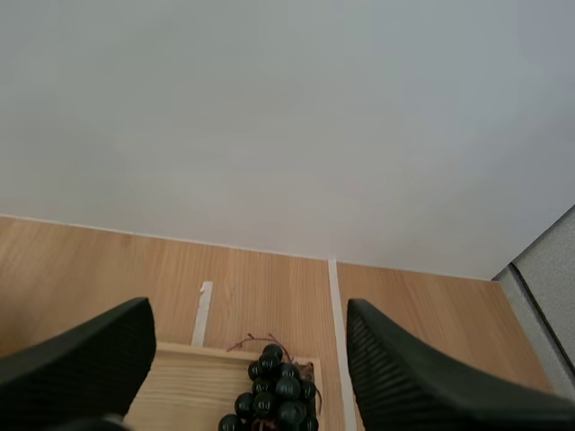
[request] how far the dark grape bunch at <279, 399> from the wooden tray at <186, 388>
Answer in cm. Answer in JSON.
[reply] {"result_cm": 10.0}
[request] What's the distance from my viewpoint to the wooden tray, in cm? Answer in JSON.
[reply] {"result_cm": 33.4}
